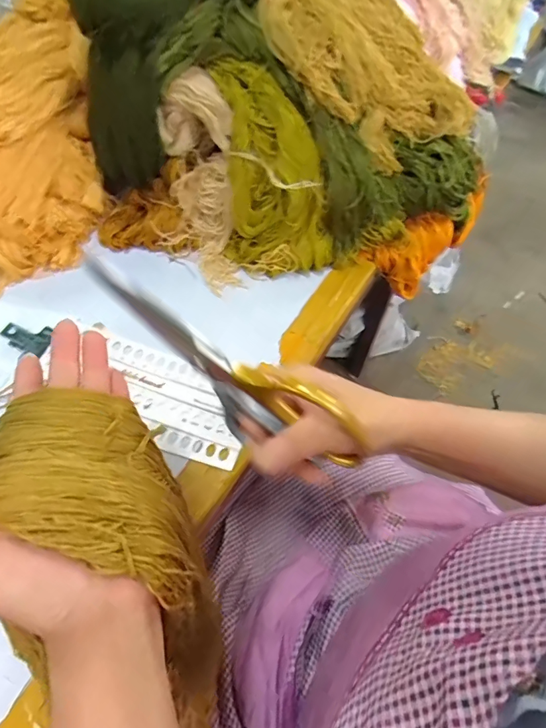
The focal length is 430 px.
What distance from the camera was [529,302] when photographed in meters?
1.419

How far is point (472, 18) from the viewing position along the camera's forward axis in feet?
2.001

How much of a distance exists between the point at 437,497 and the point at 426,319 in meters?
0.884

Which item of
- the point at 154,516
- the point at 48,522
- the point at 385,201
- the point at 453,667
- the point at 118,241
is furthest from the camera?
the point at 118,241

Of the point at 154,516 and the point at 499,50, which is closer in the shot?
the point at 154,516

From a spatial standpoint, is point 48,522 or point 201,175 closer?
point 48,522

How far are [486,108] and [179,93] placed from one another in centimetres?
48.3

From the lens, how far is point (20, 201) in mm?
491

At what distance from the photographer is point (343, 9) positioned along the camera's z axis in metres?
0.428

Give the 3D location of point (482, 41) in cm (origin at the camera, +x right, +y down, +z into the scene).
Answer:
(31.4, -48.4, 64.2)

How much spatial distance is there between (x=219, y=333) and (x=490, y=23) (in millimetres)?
640

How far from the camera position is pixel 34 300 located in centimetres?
50.8

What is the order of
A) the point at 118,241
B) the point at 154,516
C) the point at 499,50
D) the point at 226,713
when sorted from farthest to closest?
1. the point at 499,50
2. the point at 118,241
3. the point at 226,713
4. the point at 154,516

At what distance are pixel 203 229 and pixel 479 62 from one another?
1.689 feet

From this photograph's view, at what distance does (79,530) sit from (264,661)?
0.312 m

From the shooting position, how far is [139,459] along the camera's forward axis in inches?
10.16

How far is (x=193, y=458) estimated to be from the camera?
1.327 feet

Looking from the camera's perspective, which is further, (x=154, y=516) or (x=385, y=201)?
(x=385, y=201)

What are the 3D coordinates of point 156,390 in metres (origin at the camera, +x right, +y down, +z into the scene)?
(-0.121, 0.028, 0.443)

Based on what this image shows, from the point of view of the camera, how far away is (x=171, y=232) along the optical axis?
0.530 meters

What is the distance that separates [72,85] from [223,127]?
20.0cm

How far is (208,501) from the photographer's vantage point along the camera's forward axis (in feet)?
1.258

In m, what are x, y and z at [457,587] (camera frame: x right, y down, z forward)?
(0.102, 0.123, 0.235)
